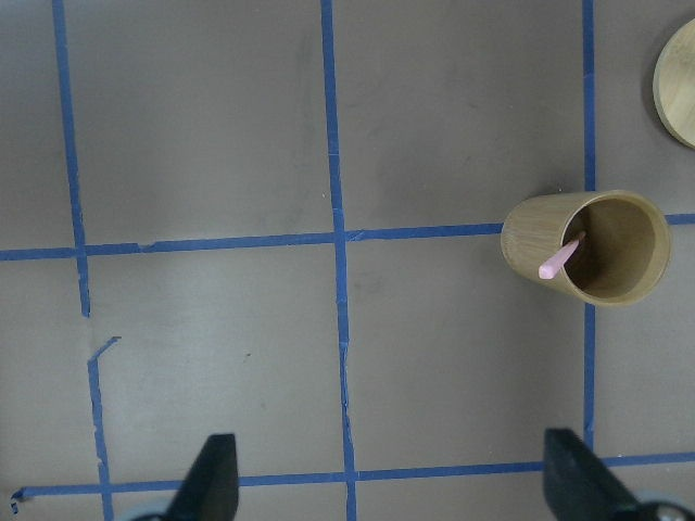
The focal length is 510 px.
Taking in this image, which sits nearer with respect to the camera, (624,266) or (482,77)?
(624,266)

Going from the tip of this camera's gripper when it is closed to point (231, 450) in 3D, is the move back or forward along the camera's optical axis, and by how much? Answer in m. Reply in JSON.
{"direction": "back", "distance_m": 0.021}

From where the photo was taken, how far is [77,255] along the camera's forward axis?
1.568ft

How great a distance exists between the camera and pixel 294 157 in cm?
47.0

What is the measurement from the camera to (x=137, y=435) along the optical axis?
1.634 ft

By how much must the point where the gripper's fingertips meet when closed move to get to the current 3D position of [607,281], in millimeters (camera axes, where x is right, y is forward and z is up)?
(195, 244, 41)

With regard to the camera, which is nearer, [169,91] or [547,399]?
[169,91]

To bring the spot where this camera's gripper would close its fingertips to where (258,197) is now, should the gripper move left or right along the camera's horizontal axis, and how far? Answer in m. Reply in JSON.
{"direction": "left", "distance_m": 0.097}

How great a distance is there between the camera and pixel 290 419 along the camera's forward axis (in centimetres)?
49.7

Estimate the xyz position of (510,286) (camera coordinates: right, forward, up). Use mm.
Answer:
(155, 485, -24)

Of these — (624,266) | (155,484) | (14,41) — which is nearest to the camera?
(624,266)

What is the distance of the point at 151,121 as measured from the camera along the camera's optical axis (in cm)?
46.5

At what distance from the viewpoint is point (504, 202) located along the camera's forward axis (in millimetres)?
476

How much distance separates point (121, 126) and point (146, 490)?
0.356 m

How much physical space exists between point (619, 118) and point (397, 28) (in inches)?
8.73

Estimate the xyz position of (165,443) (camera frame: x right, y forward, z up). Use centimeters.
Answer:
(-18.2, 49.9, -18.1)

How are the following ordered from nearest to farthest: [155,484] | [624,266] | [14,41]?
[624,266], [14,41], [155,484]

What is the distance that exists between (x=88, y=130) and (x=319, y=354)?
0.986 feet

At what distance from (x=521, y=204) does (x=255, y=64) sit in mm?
276

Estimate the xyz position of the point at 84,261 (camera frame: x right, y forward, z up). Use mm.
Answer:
(-252, 479, 0)

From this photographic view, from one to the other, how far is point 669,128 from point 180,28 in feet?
1.497

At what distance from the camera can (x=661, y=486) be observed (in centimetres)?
50.7

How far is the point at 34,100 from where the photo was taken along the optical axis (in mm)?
462

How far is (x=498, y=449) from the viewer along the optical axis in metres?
0.502

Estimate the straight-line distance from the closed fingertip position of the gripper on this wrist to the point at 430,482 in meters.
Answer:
0.389

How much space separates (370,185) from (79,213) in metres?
0.275
